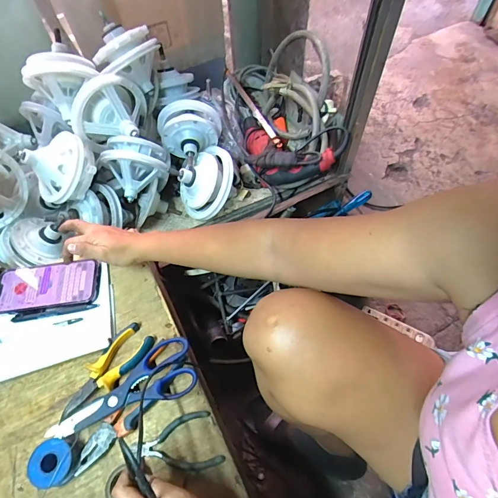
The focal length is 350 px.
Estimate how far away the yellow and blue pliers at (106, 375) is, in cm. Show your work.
Opposite edges: (62, 420), (147, 336)
Physical size across the line of sight ~ 17.3 cm
Apparent size = sqrt((147 - 62)**2 + (420 - 336)**2) = 120 px
Depth = focal length * physical size / apparent size = 350 * 17.3 / 120 = 50.5 cm
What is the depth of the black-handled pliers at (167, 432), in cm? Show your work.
Opposite edges: (142, 446), (225, 460)
Physical size across the line of sight ~ 11.2 cm
Apparent size = sqrt((225 - 142)**2 + (460 - 446)**2) = 84 px
Depth = focal length * physical size / apparent size = 350 * 11.2 / 84 = 46.7 cm
